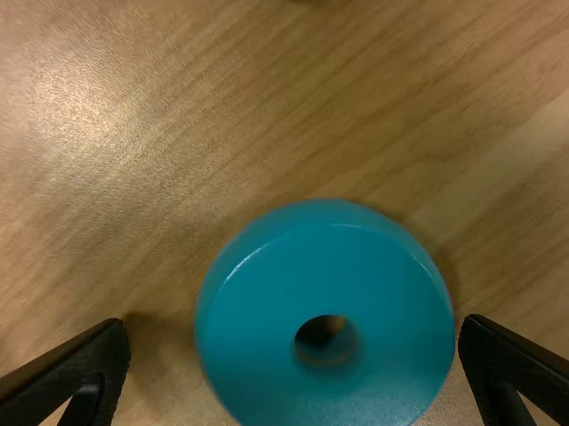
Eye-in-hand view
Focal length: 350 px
[request] Estimate depth: the surface at <338, 224>. No need to be exact.
[reply] roughly 70 mm
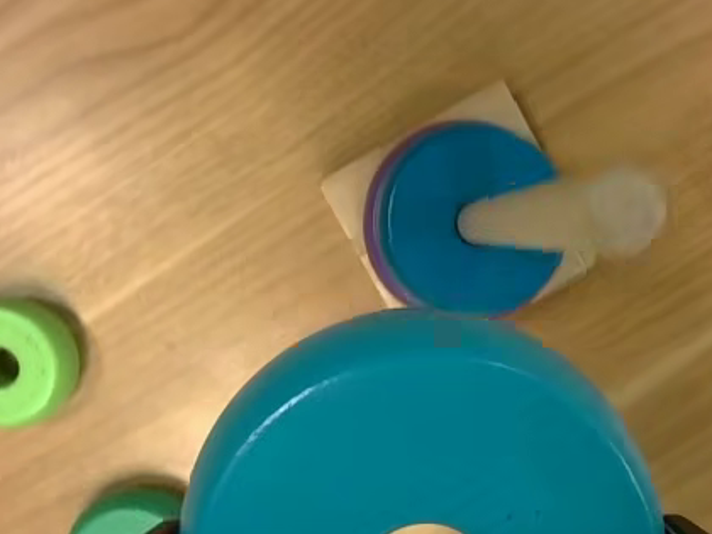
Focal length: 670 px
[request] Estimate depth: the peg at <534, 224>. No need to be exact.
[reply] roughly 139 mm
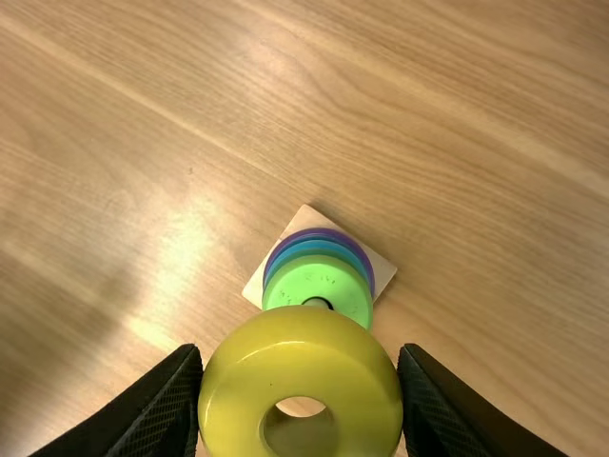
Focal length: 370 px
[request] Estimate depth: the board at <383, 269>. No need to be exact.
[reply] roughly 268 mm
